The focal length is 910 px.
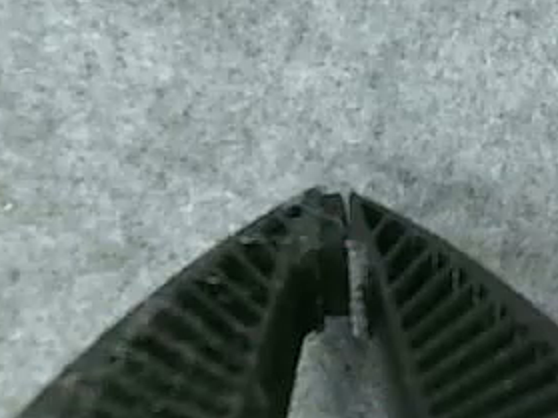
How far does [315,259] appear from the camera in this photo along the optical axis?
117 millimetres

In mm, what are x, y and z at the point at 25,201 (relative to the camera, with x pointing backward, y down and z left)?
(-138, -2, 36)

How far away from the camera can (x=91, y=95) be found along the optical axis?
0.448 ft

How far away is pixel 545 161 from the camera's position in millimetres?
136

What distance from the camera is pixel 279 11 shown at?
0.135m

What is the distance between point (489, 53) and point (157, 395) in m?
0.072

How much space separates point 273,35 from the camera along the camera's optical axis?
0.444 feet

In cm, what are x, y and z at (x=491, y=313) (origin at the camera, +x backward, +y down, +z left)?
(-10.4, 1.2, -2.4)

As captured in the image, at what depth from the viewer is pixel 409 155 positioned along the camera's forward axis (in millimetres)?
136

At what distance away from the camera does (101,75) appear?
136mm

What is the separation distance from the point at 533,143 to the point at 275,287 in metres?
0.051

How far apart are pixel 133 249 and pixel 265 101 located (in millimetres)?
29

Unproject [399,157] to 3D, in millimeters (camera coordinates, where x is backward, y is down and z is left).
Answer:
(-136, -8, -18)

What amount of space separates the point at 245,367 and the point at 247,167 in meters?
0.045

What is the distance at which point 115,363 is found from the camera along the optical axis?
3.87 inches

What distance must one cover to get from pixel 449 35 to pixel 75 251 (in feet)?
0.208

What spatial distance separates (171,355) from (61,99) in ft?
0.172

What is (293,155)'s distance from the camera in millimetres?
136
